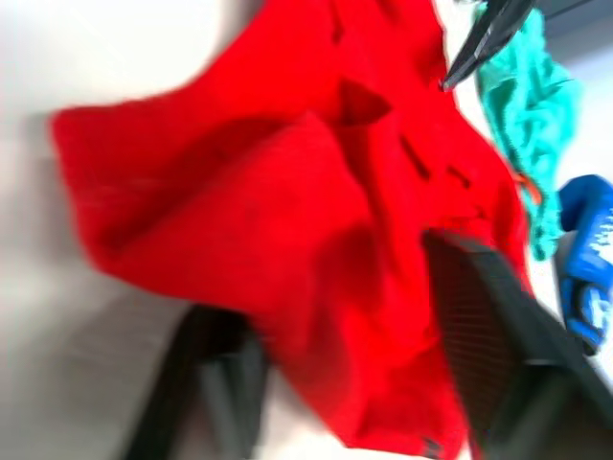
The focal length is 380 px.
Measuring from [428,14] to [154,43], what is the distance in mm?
233

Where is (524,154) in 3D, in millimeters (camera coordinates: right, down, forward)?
(219, -73, 379)

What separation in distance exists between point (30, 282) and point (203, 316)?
0.034 metres

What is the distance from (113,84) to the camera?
85 millimetres

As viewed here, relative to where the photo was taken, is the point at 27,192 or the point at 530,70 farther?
the point at 530,70

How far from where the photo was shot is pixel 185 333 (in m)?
0.065

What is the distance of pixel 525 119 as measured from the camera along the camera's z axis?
395 mm

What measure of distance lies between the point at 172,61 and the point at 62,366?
0.073 meters

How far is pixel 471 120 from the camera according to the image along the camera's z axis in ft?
1.044

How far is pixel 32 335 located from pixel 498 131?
15.61 inches

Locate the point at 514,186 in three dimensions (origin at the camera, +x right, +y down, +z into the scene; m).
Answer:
(0.175, -0.034, 0.317)

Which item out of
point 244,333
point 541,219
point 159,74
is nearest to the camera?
point 244,333

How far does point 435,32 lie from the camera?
0.267 m

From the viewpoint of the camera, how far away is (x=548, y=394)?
0.064m

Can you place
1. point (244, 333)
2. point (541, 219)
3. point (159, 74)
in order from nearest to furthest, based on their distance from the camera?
point (244, 333) < point (159, 74) < point (541, 219)

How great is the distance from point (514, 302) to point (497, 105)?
351mm

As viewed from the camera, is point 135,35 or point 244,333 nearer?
point 244,333

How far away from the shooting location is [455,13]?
33.2 cm

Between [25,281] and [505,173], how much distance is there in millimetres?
328

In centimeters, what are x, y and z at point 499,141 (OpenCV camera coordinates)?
(18.7, -8.4, 36.7)

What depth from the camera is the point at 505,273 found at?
7.0 cm

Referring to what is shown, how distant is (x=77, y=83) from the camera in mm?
81

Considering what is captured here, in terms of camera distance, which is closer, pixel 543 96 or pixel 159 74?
pixel 159 74
